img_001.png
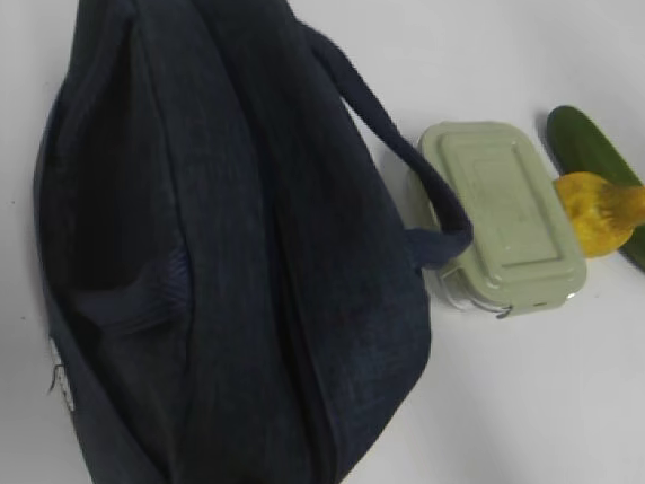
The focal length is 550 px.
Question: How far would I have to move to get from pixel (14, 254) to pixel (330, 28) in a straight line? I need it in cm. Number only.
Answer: 27.4

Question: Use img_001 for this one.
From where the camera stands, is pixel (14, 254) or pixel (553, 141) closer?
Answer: pixel (14, 254)

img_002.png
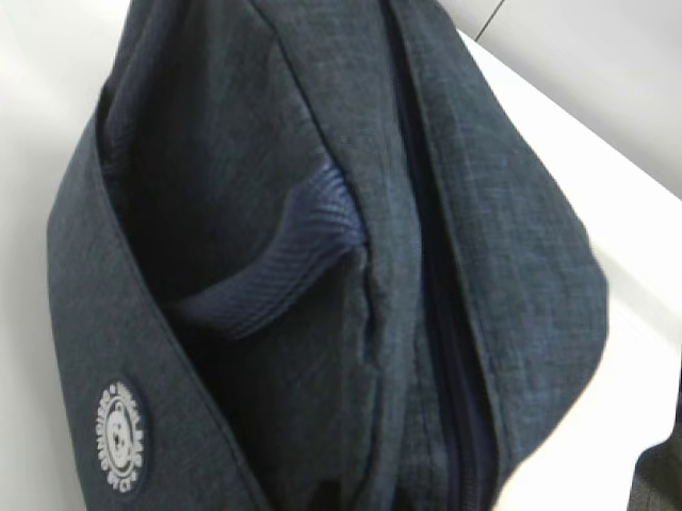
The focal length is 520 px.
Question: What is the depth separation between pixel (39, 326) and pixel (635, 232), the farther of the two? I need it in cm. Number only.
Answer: 21.2

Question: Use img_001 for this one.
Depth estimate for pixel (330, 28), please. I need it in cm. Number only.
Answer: 43.0

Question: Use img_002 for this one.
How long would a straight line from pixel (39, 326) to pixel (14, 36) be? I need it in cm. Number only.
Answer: 15.0

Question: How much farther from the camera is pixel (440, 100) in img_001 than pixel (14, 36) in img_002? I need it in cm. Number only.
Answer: 17.3

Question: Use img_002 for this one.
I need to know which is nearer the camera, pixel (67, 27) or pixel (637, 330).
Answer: pixel (67, 27)

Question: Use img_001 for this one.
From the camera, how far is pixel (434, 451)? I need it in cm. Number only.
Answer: 35.4

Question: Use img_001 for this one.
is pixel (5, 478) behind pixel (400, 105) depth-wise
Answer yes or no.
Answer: no

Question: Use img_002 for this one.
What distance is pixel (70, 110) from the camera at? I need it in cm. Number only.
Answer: 26.1

